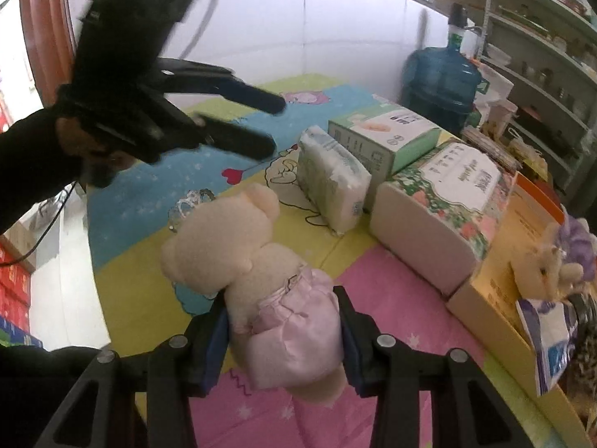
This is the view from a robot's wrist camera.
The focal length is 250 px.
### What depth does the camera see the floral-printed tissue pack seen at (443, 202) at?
From the viewpoint of this photo, the floral-printed tissue pack seen at (443, 202) is 13.5 cm away.

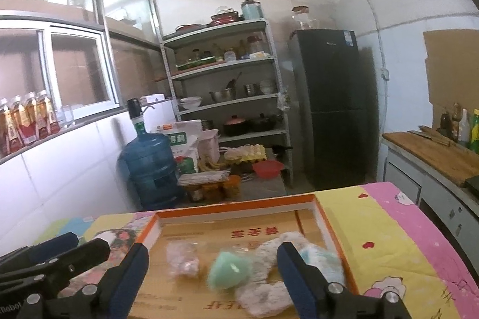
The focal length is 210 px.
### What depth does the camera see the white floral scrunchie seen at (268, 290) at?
From the viewpoint of this photo, the white floral scrunchie seen at (268, 290) is 20.8 cm away.

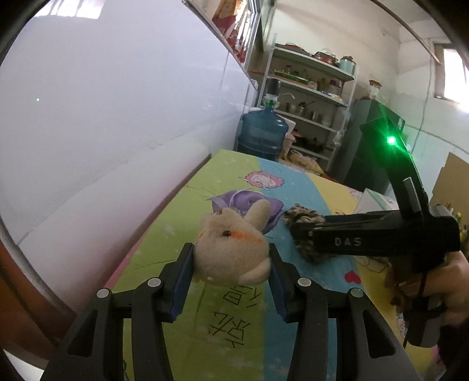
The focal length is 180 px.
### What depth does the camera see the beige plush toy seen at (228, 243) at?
From the viewpoint of this photo, the beige plush toy seen at (228, 243) is 10.0 cm away.

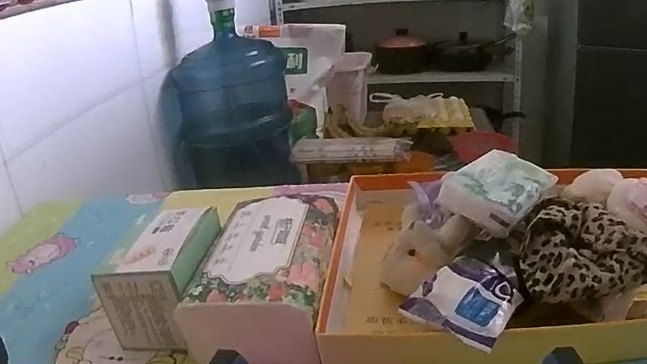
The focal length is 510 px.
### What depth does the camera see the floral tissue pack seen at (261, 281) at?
From the viewpoint of this photo, the floral tissue pack seen at (261, 281) is 28.5 cm away.

